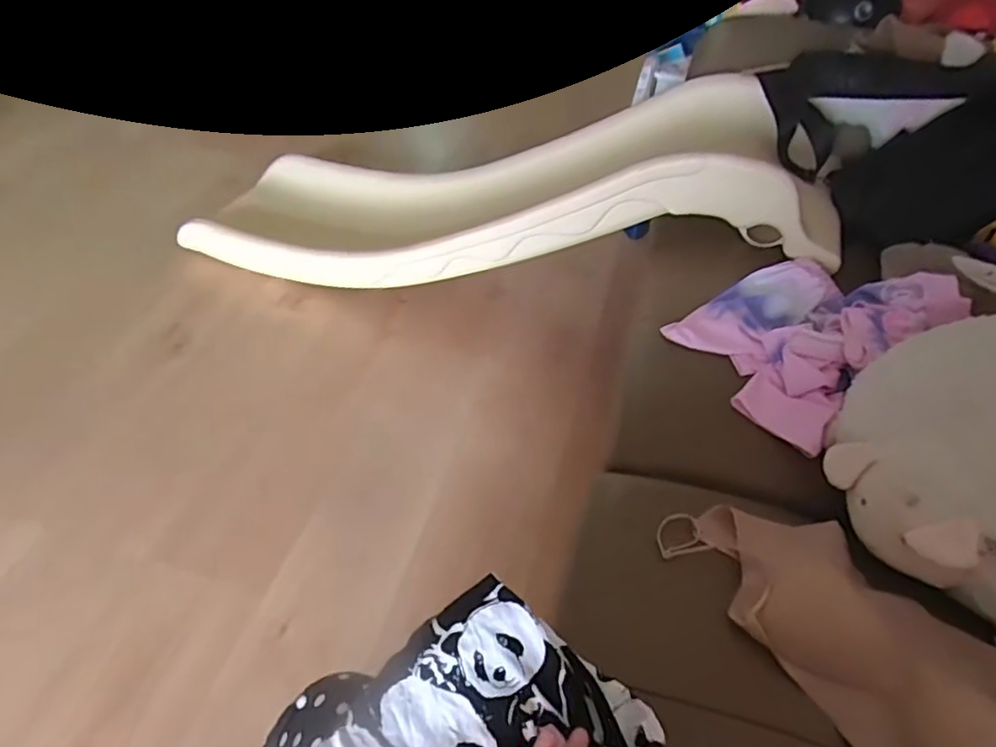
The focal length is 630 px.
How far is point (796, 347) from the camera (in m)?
0.786
